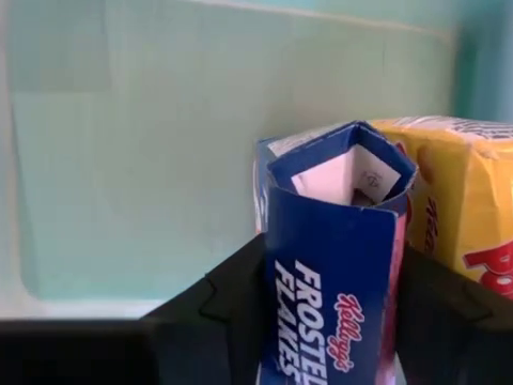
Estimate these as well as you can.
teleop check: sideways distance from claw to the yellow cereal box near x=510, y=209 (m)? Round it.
right 0.04 m

